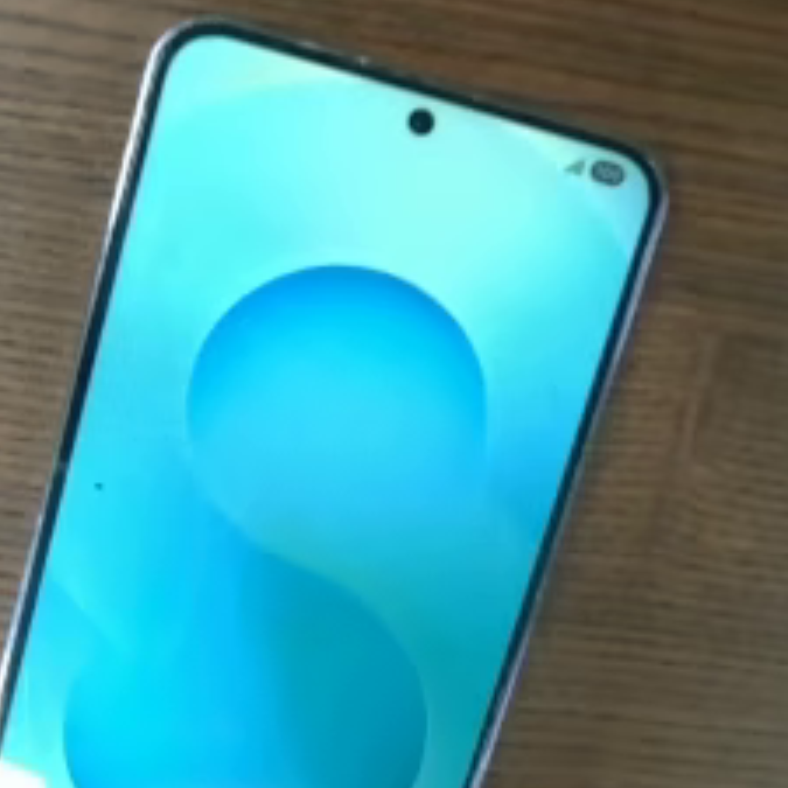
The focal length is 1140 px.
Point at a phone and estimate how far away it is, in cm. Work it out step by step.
Position in the image: (376, 257)
Endpoints: (57, 461), (540, 580)
Span in the image = sqrt((540 - 57)^2 + (580 - 461)^2) = 497 px
Real span ≈ 7.0 cm
Distance from the camera = focal length * real span / span in the image = 1140 * 7.0 / 497 = 16.1 cm
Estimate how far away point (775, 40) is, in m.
0.164
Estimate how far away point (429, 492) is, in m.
0.161
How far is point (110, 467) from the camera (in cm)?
15.6
